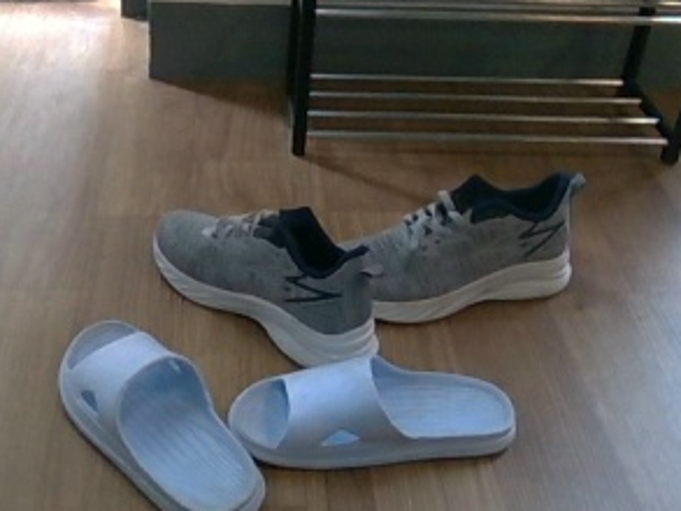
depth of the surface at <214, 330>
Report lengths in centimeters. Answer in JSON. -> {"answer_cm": 87.0}
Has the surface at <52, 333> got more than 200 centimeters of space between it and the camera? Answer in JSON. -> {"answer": false}
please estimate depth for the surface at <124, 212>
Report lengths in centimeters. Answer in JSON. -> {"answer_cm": 103.4}
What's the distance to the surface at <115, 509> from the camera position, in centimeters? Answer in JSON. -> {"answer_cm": 69.4}
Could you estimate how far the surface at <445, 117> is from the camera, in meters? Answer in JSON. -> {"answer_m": 1.291}
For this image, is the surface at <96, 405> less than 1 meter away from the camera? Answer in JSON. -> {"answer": true}
